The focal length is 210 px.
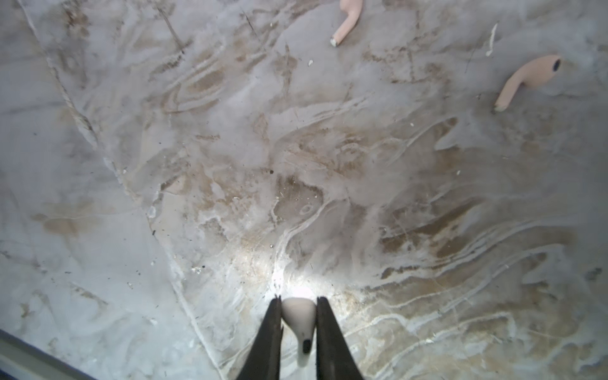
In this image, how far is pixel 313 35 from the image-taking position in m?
0.14

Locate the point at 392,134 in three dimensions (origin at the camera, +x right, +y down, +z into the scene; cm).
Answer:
(6.0, -3.3, 13.8)

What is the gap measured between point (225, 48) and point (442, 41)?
142mm

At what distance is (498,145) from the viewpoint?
131 mm

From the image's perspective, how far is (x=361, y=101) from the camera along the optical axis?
0.457 feet

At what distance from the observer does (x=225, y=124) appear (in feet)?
0.49

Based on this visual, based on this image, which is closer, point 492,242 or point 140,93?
point 492,242

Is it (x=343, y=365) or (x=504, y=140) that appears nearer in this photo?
(x=343, y=365)

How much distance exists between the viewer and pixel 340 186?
0.14 metres

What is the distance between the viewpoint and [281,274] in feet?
0.49

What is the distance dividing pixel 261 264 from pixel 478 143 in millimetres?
159

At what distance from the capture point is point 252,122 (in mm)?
148

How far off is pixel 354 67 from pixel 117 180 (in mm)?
188

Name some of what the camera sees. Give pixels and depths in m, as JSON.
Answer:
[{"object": "white earbud", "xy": [298, 318], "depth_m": 0.088}]

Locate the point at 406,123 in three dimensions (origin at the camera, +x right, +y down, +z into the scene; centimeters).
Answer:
(6.9, -3.9, 13.7)

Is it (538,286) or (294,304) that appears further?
(538,286)

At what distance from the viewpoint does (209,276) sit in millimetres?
155

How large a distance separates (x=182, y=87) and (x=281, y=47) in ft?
0.25
